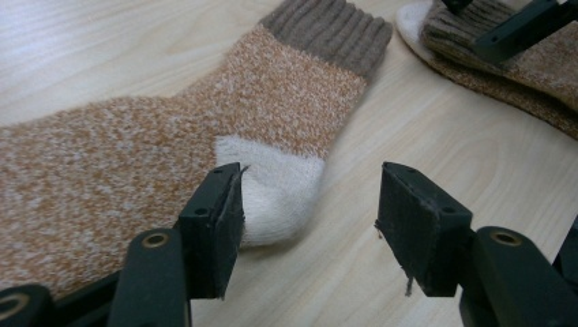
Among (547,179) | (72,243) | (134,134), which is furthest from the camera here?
(547,179)

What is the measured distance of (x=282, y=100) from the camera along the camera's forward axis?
0.537 ft

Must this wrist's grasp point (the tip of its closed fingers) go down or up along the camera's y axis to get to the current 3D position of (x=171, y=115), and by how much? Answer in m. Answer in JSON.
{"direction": "up", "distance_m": 0.032}

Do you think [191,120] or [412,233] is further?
[191,120]

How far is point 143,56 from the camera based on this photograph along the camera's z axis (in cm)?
18.5

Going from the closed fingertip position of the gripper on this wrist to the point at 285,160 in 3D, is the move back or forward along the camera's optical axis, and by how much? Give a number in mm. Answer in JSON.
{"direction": "forward", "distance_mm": 32}

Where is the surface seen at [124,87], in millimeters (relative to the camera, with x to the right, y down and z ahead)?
(-95, -44, 170)

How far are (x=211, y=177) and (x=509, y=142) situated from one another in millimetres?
210

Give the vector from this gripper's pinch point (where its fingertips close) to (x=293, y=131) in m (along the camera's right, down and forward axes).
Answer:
(-0.007, -0.024, 0.041)

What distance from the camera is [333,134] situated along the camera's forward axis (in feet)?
0.530

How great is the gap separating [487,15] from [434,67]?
50mm

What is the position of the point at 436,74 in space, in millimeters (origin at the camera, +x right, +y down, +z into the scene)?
(113, -69, 226)

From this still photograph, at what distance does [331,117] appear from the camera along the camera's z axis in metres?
0.165

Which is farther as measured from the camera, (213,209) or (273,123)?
(273,123)

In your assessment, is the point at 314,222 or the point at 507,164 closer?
the point at 314,222

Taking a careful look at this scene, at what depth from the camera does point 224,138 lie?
0.476 ft

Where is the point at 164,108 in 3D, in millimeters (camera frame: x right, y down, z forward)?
(-63, -28, 148)

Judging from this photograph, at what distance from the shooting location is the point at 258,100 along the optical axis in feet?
0.525

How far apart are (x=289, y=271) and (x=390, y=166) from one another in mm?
70

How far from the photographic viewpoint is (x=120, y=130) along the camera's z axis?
0.136 m

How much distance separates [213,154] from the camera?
0.140 meters

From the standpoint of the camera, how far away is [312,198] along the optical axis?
14.2 cm

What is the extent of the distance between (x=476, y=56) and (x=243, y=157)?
0.176 m

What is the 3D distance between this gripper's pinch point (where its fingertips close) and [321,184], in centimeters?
4.8

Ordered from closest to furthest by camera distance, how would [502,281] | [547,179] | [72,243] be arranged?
[502,281] → [72,243] → [547,179]

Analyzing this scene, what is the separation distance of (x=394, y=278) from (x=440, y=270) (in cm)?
7.7
